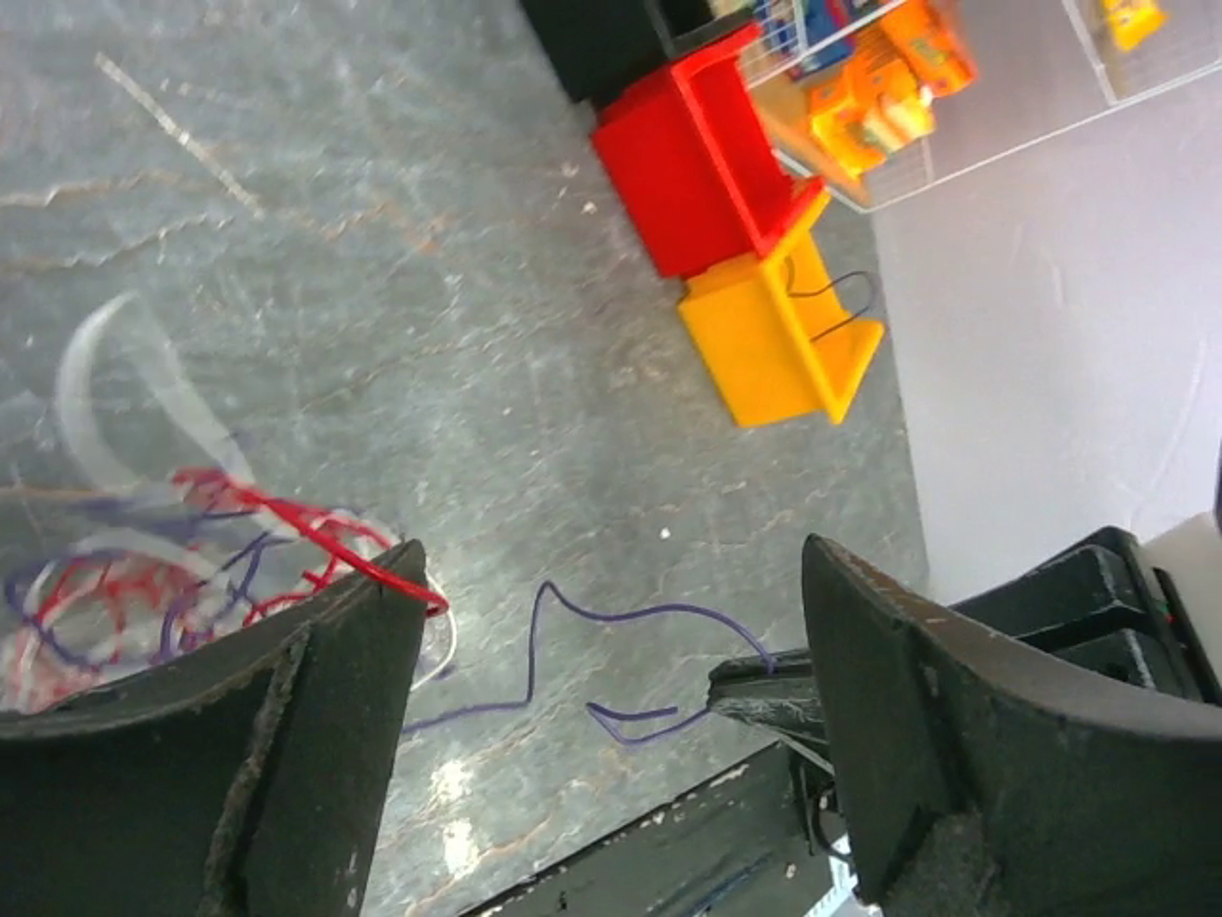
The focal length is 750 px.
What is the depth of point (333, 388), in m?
0.304
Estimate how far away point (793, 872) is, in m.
0.498
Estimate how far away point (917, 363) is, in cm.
83.7
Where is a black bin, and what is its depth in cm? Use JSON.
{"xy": [600, 42], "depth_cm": 42.1}
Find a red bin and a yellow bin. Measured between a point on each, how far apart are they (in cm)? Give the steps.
Red bin: at (680, 144), depth ≈ 43.2 cm
Yellow bin: at (753, 329), depth ≈ 48.2 cm
Gap across the image ≈ 11.1 cm
Depth gap = 48.2 − 43.2 = 5.0 cm
Distance = √(gap across the image² + depth gap²) = √(11.1² + 5.0²) = 12.2 cm
